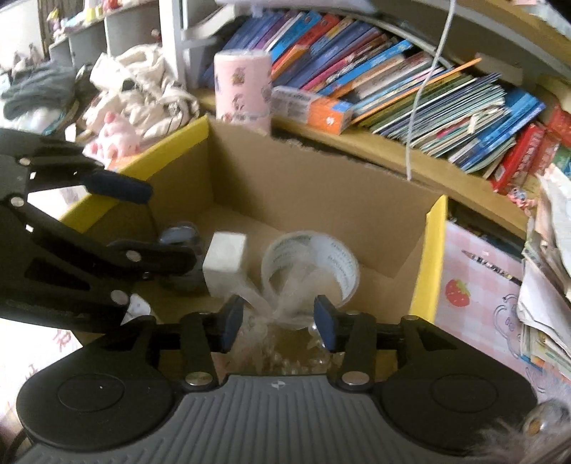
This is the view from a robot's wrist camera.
> the depth at pixel (169,149)?
~22.1 centimetres.
> which one is more distant pixel (370,341) or pixel (362,285)
Pixel (362,285).
> Can you tell if pixel (281,347) is closer to the camera than pixel (110,287)? (Y/N)
N.
> Can you tell me which is farther away, pixel (191,357) or pixel (364,19)?
Pixel (364,19).
